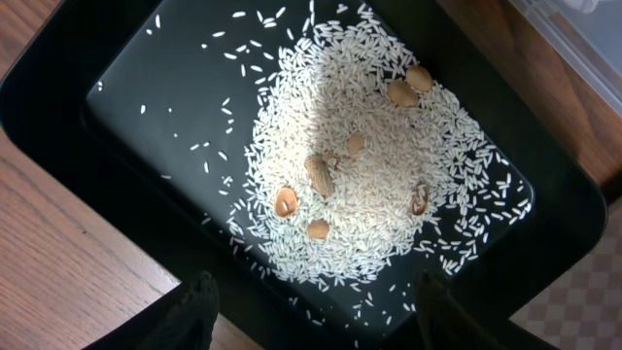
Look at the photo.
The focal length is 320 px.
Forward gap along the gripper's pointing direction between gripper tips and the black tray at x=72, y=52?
Around 0.097 meters
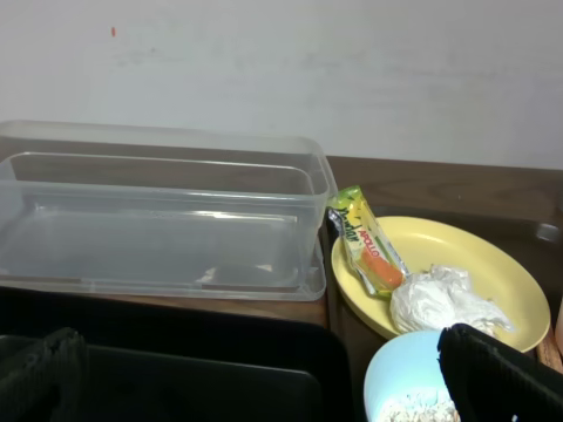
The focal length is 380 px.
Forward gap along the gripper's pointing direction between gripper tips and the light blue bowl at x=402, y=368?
Around 0.119 meters
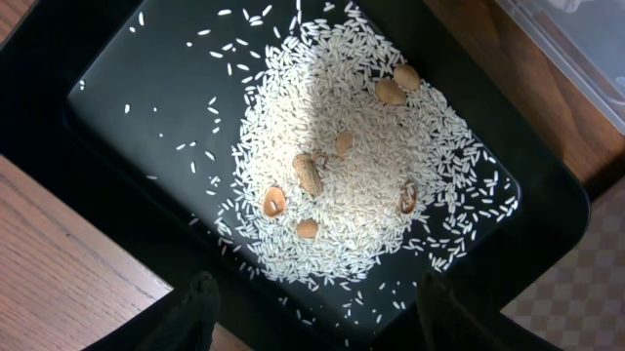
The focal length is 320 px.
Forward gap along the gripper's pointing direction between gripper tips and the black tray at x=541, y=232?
Around 0.084 meters
